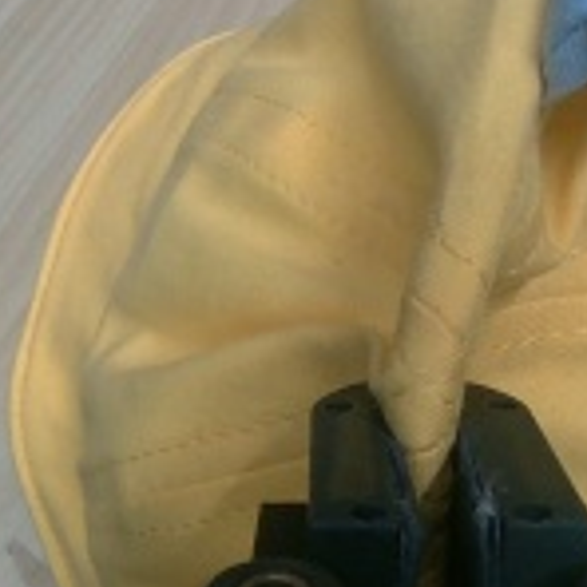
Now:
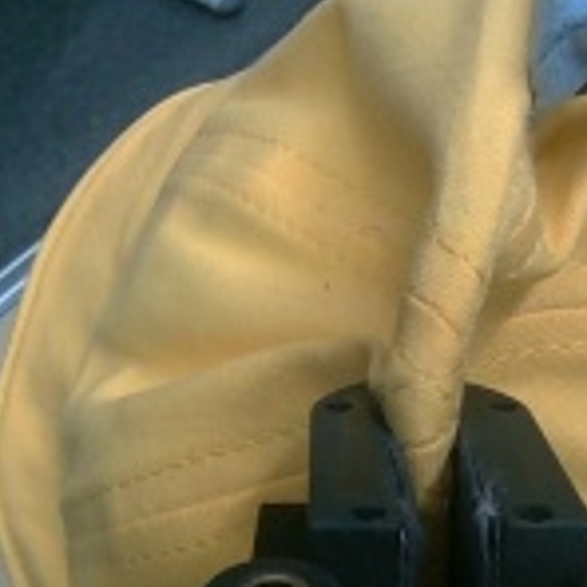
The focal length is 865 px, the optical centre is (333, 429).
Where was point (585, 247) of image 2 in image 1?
moved
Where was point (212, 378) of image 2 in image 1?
moved
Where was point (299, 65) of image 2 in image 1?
moved
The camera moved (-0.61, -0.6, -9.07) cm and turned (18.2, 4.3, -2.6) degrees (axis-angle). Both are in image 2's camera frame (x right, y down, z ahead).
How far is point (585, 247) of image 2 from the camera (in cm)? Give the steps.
Same point in image 1: it moved, so can't triangulate
Depth ~ 13.0 cm
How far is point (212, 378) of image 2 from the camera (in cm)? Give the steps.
Same point in image 1: it moved, so can't triangulate
Depth ~ 13.0 cm
